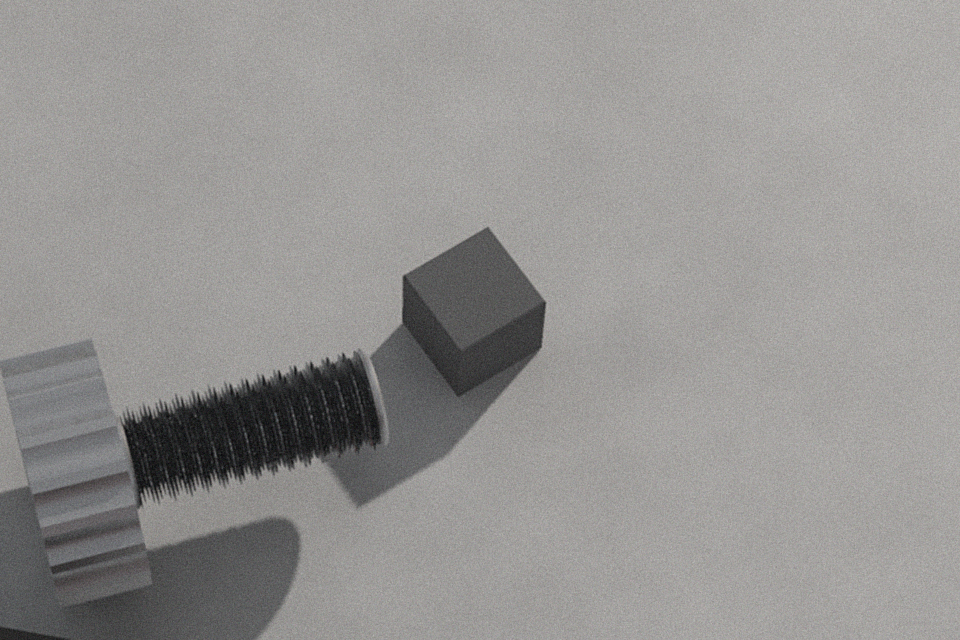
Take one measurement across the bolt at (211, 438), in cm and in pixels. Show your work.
Physical span ≈ 6.9 cm
Endpoints: (28, 484), (381, 396)
Span in pixels = √((381 - 28)² + (484 - 396)²) = 364 px
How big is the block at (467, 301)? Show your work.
Physical span ≈ 2.7 cm
Endpoints: (440, 254), (506, 367)
Span in pixels = √((506 - 440)² + (367 - 254)²) = 131 px
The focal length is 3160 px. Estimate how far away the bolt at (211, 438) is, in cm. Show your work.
Depth = focal length × physical span / span in pixels = 3160 × 6.9 / 364 = 59.9 cm
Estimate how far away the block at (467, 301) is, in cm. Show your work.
Depth = focal length × physical span / span in pixels = 3160 × 2.7 / 131 = 65.1 cm
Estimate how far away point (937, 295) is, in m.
0.639
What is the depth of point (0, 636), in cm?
57.7
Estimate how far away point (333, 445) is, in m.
0.592
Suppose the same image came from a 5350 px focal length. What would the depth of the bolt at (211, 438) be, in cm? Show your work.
Depth = focal length × physical span / span in pixels = 5350 × 6.9 / 364 = 101.4 cm
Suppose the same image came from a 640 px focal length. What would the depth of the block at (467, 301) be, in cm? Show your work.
Depth = focal length × physical span / span in pixels = 640 × 2.7 / 131 = 13.2 cm
